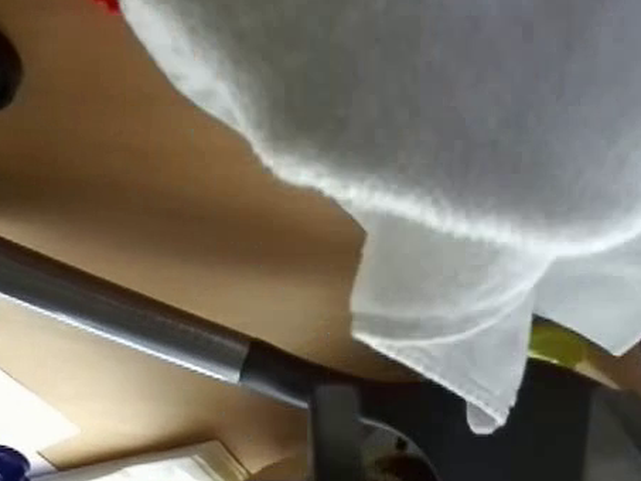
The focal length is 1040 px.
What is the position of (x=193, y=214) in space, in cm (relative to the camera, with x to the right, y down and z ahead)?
(-4.8, -0.9, 39.1)

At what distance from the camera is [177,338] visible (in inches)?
14.46

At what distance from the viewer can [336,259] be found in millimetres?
400

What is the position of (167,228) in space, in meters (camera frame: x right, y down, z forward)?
(-0.059, -0.004, 0.397)

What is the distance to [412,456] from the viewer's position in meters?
0.380

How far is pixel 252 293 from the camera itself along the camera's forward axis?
0.418 meters

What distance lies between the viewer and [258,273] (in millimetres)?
410

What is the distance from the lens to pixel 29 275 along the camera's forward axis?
1.207 feet

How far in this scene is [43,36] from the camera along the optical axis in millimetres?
339

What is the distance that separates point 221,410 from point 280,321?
2.70 inches

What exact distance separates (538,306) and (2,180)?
7.92 inches

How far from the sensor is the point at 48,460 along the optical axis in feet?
1.733

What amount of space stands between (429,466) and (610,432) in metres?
0.221
